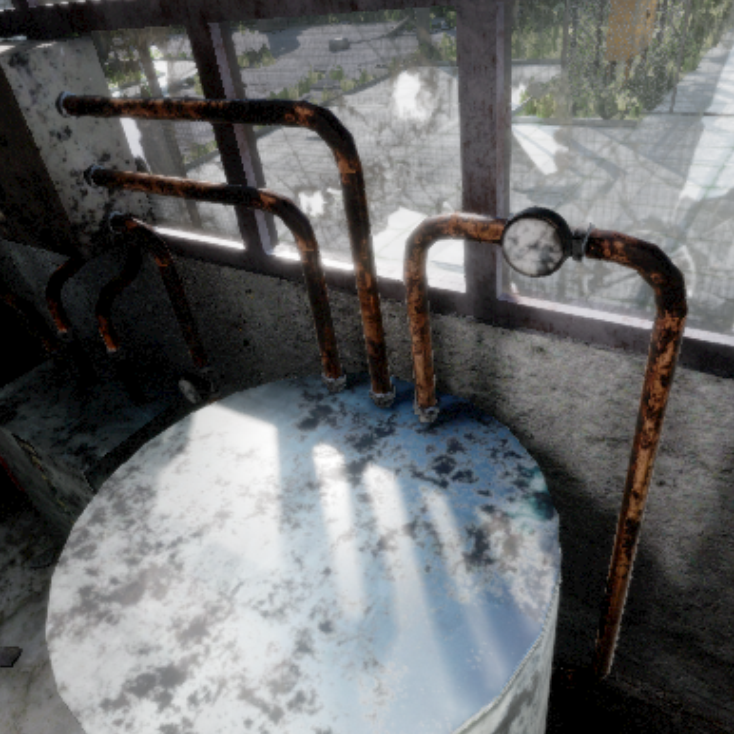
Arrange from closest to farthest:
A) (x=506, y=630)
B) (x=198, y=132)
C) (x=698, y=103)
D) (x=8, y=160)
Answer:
(x=506, y=630) → (x=8, y=160) → (x=698, y=103) → (x=198, y=132)

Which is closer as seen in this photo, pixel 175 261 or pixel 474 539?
pixel 474 539

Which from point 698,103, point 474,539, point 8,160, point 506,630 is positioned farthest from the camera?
point 698,103

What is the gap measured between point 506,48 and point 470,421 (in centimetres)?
150

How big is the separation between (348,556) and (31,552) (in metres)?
4.33

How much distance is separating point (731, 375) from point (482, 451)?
0.97 metres

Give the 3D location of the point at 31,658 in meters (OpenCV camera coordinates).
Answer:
(-2.51, 2.18, 4.47)

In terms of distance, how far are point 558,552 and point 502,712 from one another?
570 millimetres

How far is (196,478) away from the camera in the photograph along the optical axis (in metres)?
2.71

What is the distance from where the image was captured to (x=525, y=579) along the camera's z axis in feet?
6.85

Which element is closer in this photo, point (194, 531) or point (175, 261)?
point (194, 531)

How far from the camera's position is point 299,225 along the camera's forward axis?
8.52ft

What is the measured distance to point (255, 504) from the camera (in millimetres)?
2529

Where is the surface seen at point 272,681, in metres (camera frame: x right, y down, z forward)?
(-0.30, 1.00, 1.90)

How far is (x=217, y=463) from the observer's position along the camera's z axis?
2.77 metres

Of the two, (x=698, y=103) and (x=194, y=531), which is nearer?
(x=194, y=531)

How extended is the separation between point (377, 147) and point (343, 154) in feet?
41.7

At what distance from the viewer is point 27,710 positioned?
4.15m

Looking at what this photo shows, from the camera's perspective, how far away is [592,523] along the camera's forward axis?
9.49 feet

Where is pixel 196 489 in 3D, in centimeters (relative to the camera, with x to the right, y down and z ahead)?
(-75, 54, 265)

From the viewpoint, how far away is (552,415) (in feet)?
8.76

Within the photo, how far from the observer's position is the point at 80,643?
2.10m

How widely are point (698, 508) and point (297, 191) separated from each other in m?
11.2
